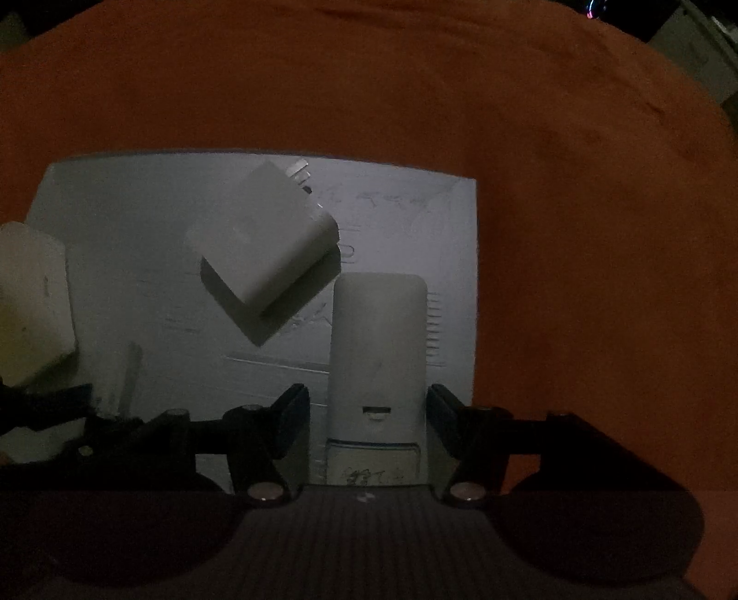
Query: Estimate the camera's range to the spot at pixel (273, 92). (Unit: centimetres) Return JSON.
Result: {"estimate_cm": 23.4}
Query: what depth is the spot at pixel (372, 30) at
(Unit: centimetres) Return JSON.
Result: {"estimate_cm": 26.3}
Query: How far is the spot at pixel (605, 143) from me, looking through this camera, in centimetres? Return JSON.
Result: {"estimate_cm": 25.9}
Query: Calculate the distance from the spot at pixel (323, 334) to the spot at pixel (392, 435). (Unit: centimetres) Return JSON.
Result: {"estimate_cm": 7.3}
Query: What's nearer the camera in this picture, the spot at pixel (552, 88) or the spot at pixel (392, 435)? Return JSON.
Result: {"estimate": "spot at pixel (392, 435)"}
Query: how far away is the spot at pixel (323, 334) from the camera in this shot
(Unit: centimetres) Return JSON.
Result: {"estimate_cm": 17.6}
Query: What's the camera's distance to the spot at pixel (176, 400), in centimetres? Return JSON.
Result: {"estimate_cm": 16.2}
